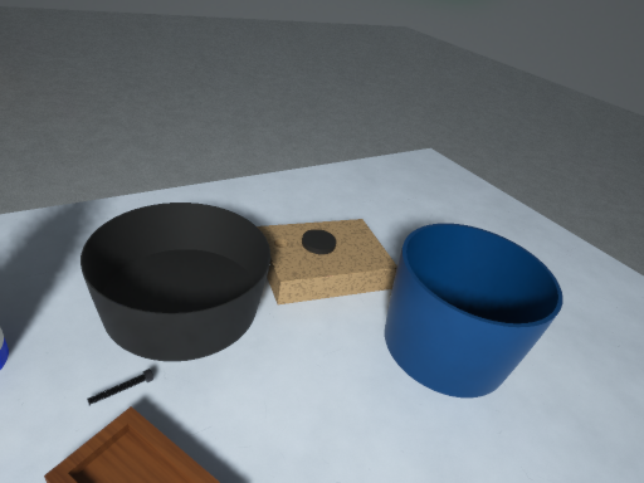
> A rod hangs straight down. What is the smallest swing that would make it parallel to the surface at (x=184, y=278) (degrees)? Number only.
90
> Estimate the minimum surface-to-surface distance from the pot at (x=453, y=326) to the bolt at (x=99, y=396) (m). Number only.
0.191
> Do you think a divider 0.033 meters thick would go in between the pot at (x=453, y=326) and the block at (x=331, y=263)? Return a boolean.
false
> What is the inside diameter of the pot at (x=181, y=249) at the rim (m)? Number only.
0.145
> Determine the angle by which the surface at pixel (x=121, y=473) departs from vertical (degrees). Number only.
90
